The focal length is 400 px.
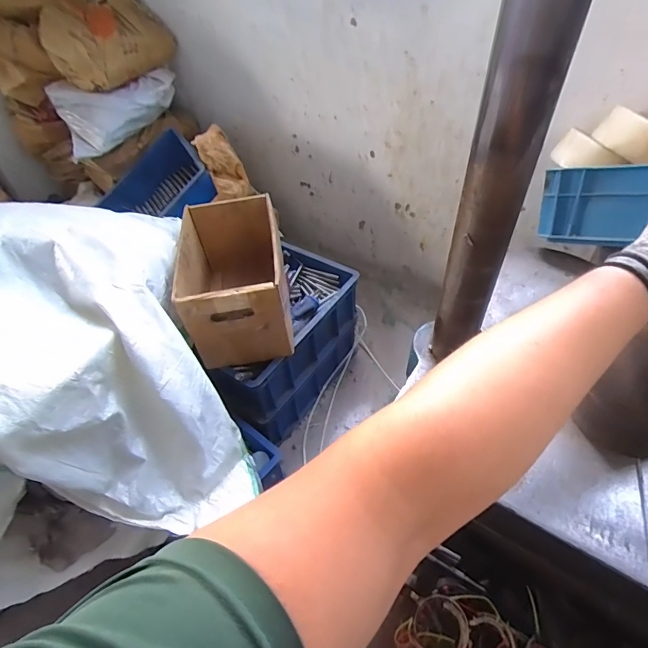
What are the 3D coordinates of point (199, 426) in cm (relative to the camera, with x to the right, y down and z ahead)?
(-20.8, 17.1, 66.9)

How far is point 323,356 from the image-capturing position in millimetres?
1023

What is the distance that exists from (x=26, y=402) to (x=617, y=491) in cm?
73.5

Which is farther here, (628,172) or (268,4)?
(268,4)

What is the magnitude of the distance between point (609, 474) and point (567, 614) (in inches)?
11.79

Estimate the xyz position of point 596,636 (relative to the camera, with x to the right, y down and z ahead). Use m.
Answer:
(0.399, 0.458, 0.589)

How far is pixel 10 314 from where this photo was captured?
22.89 inches

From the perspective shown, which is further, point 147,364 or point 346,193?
point 346,193

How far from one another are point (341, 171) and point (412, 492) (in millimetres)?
1190

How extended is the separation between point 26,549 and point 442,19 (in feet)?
4.358

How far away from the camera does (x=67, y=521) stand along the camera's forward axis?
755mm

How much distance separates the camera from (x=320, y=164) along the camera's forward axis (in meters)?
1.281

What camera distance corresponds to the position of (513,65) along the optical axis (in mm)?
336

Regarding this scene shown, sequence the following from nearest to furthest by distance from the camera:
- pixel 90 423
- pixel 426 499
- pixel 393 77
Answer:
pixel 426 499, pixel 90 423, pixel 393 77

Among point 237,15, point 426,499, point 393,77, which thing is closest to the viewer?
point 426,499

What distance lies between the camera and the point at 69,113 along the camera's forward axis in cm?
120.7

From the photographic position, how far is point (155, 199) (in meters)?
1.335

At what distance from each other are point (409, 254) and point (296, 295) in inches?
18.06

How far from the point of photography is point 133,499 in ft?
2.121

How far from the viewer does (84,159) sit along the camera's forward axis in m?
1.244

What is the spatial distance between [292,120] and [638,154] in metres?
0.896

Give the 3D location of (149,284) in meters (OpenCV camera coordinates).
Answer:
(-0.309, -0.071, 0.711)

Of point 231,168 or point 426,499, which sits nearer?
point 426,499
